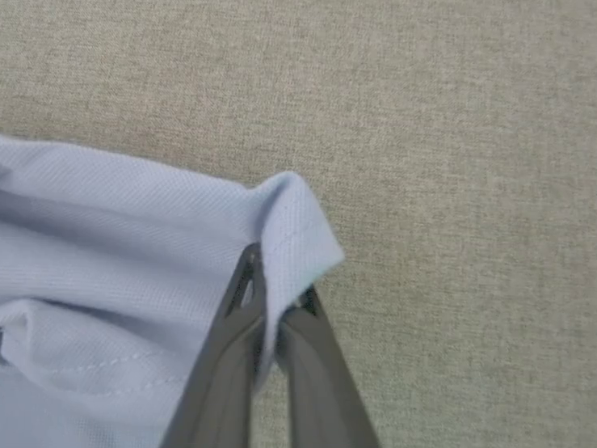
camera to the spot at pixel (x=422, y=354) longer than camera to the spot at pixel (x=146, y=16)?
No.
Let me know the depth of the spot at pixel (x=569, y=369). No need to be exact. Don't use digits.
One hundred thirty-five millimetres.
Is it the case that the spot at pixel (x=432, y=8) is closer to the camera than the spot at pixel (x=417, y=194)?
No.
